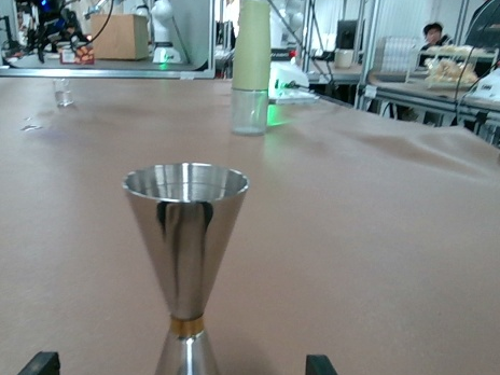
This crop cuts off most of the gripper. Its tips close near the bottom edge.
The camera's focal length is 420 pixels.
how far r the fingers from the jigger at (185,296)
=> 1.0 inches
